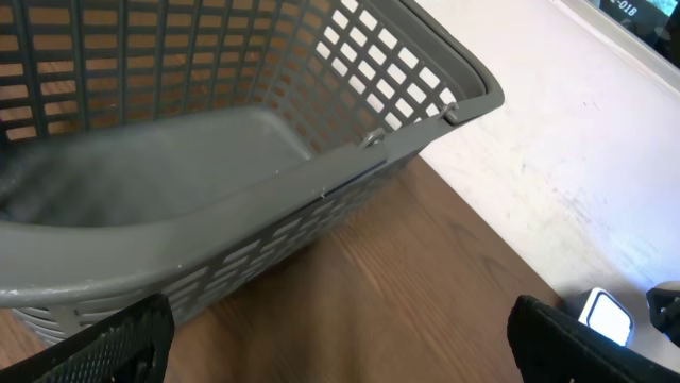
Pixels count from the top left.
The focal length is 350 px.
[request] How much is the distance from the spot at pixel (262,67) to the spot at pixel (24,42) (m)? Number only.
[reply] 0.256
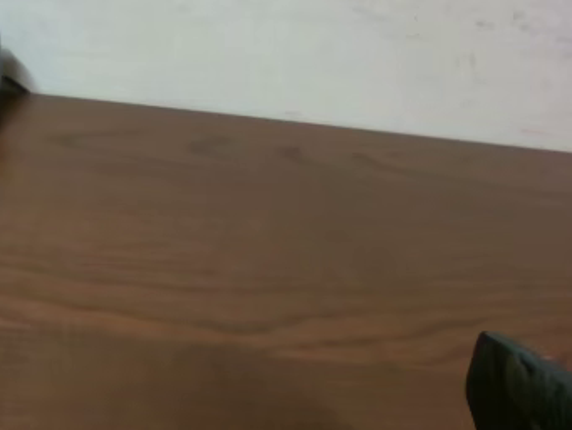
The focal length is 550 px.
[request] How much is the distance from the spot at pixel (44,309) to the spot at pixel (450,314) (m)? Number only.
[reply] 0.256
